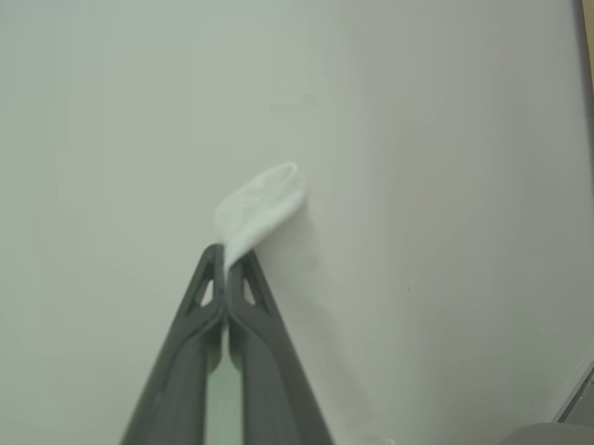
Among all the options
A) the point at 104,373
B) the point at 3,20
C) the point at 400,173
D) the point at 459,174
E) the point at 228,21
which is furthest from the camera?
the point at 459,174

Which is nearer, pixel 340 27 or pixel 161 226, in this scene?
pixel 161 226

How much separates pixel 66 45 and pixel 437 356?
65.9 centimetres

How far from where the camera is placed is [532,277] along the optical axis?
0.841 meters

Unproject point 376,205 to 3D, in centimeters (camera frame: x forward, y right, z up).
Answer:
(55.1, 10.3, 2.2)

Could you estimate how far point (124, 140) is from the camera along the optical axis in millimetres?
336

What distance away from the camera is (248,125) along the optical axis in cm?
42.0

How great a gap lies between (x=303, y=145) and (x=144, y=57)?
0.200m

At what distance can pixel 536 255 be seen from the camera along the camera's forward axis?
848 millimetres

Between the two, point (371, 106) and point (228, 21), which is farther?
point (371, 106)

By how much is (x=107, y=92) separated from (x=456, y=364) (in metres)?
0.667

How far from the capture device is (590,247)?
1021 mm

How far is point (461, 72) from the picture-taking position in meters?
0.662

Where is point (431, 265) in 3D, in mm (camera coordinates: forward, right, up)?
(631, 199, -67)

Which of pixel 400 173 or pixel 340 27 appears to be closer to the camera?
pixel 340 27

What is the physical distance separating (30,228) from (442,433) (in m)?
0.699

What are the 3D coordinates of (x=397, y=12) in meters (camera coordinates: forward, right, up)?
(0.565, 0.132, 0.283)

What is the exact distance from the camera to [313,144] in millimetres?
475

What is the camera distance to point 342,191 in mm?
512

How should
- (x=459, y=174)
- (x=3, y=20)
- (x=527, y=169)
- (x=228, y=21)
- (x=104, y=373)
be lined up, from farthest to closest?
(x=527, y=169) → (x=459, y=174) → (x=228, y=21) → (x=104, y=373) → (x=3, y=20)

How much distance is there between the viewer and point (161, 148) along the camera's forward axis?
360mm

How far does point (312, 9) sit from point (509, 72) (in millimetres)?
455

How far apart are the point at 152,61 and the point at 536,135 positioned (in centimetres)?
74.9
